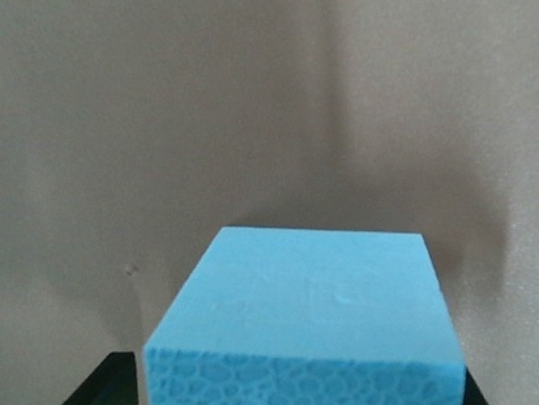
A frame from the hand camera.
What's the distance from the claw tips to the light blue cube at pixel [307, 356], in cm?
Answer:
8.0 centimeters.
